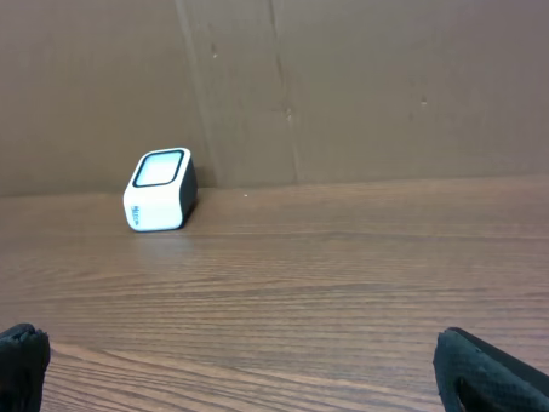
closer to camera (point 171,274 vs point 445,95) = point 171,274
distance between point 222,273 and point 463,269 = 25.5 cm
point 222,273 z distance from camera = 45.8 cm
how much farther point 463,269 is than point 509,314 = 6.0 cm
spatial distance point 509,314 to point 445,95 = 31.8 cm
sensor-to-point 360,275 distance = 41.8 cm
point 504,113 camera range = 53.8 cm
